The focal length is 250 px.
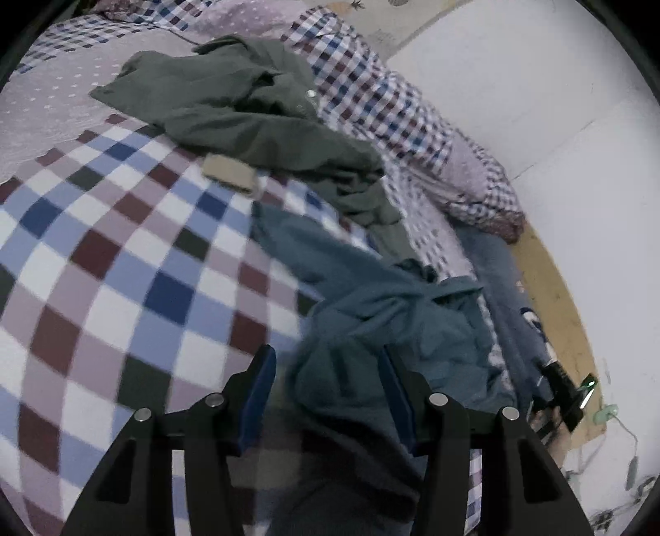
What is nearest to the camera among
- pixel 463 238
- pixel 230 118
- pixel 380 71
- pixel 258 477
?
pixel 258 477

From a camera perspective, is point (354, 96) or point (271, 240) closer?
point (271, 240)

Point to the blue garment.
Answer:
(371, 313)

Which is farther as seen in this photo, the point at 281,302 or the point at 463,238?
the point at 463,238

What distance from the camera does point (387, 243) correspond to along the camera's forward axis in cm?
35.5

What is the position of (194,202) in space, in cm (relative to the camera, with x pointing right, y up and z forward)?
(-9.9, 6.3, 16.6)

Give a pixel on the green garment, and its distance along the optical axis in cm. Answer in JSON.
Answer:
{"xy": [247, 107], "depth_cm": 19.5}

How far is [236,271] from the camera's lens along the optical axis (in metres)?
0.164

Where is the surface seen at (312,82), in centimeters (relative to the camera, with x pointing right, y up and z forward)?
(-1.9, 29.2, 27.8)

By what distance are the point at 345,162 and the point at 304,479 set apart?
307mm

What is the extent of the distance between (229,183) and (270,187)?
5.3cm

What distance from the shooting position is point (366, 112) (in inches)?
23.24

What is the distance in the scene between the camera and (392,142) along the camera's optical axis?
26.05 inches

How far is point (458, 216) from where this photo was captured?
910 mm

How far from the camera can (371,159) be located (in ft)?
0.958

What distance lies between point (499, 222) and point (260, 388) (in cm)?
118.7

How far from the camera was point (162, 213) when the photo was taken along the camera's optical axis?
0.140 metres

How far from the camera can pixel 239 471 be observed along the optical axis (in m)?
0.096

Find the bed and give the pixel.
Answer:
(102, 256)

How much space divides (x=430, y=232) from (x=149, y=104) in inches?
25.34
